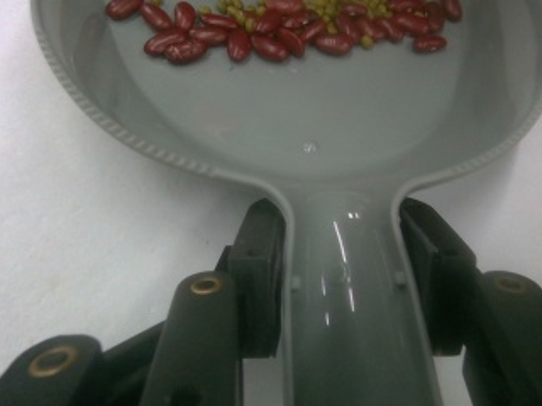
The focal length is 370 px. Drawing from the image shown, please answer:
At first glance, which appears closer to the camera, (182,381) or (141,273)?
(182,381)

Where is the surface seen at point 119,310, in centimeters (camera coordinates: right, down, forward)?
(-4.3, 3.1, 10.8)

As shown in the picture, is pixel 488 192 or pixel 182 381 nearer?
pixel 182 381

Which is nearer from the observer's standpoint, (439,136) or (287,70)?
(439,136)

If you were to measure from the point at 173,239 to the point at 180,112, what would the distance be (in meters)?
0.049

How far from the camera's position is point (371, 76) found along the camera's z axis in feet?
0.501

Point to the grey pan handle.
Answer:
(341,322)

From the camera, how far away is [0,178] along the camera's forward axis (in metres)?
0.124

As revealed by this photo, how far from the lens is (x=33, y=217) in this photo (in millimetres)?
119

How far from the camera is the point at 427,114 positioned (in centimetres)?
14.0

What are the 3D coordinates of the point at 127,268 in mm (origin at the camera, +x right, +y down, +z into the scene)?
(-42, 19, 114)

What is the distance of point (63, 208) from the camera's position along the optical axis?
0.121 m

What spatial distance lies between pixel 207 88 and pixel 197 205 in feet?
0.164

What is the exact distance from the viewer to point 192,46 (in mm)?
147

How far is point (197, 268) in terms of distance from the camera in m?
0.114

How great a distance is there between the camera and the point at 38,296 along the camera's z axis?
109 millimetres

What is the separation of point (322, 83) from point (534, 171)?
0.289 ft
